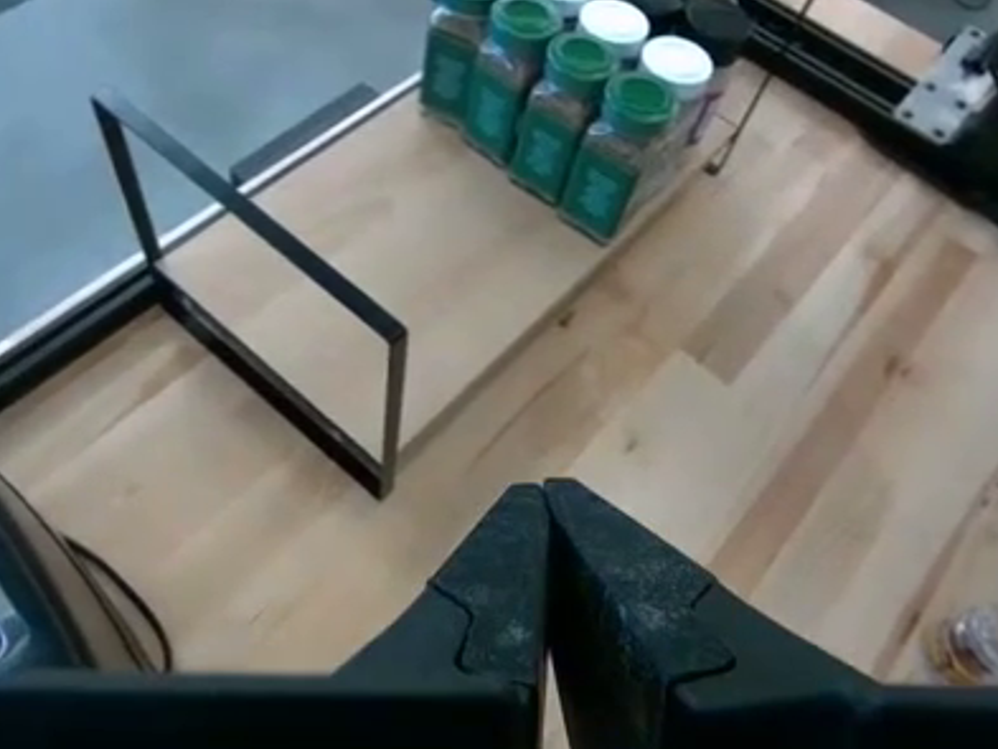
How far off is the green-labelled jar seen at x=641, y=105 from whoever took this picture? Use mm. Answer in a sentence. The estimated depth of the green-labelled jar seen at x=641, y=105 from the camera is 479 mm.
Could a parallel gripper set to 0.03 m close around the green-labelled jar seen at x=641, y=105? no
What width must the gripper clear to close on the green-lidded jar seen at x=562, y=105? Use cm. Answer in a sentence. For the green-lidded jar seen at x=562, y=105, the width is 4.0 cm.
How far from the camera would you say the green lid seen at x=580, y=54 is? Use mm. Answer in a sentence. Relative to the camera, the green lid seen at x=580, y=54 sits at a depth of 493 mm.
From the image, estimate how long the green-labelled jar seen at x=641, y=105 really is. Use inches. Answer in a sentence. The object referred to as the green-labelled jar seen at x=641, y=105 is roughly 4.1 in long.
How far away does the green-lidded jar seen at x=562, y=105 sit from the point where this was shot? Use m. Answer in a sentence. The green-lidded jar seen at x=562, y=105 lies at roughly 0.502 m from the camera.
